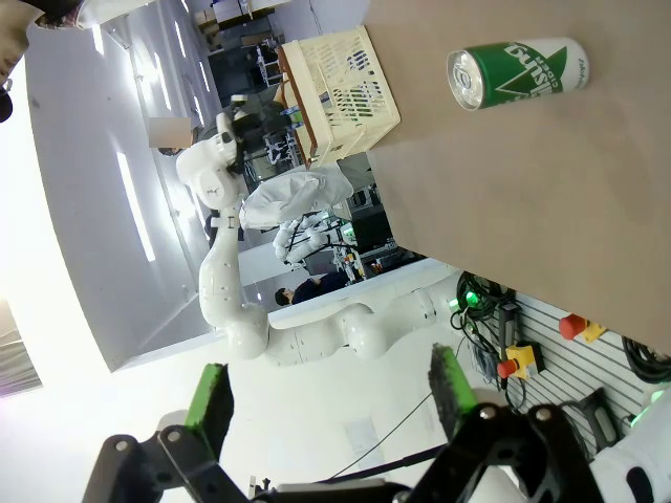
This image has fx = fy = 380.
Can you tell if the table at (x=515, y=70) is closer to the camera than point (x=434, y=215)?
yes
Is the separation between point (x=64, y=94) and the camera under 4 m?
yes
For point (x=70, y=464) and point (x=428, y=190), whose distance to the camera is larger?
point (x=70, y=464)
Could you check which is nearer to the camera, point (x=189, y=87) or point (x=34, y=332)?
point (x=34, y=332)
Calculate the distance from the table at (x=515, y=70) to point (x=189, y=87). No need to be exact.
7.3 m
I'm wondering how far point (x=428, y=190) is from point (x=70, y=464). No need to be exact.
2.9 m
